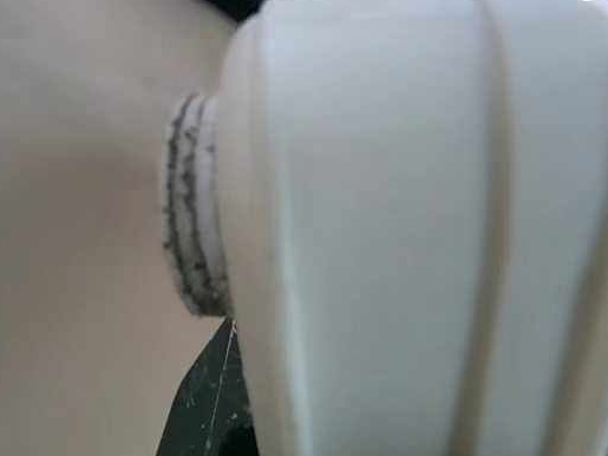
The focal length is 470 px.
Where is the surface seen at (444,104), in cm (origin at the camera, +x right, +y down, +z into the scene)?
(1.5, -1.3, 4.9)

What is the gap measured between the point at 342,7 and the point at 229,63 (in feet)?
0.05

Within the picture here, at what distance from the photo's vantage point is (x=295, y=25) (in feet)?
0.18

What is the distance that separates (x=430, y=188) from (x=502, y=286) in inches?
0.55

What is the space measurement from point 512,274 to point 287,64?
34 millimetres

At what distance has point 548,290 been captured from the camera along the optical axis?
0.05 m

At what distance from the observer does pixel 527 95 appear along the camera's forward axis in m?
0.05

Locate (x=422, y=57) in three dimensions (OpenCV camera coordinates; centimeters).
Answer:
(1.3, -1.9, 5.1)

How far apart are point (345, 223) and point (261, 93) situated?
0.02 metres

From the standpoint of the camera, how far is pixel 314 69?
2.05 inches

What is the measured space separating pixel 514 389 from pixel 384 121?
3.6 cm

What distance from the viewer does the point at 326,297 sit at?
0.171 feet

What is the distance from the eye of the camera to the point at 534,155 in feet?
0.16

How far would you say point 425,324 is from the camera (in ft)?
0.17

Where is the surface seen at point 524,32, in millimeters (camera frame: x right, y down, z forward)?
(24, -22, 51)

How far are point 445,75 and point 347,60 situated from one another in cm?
1.1

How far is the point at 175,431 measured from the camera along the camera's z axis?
62mm

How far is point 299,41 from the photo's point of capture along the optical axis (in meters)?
0.05
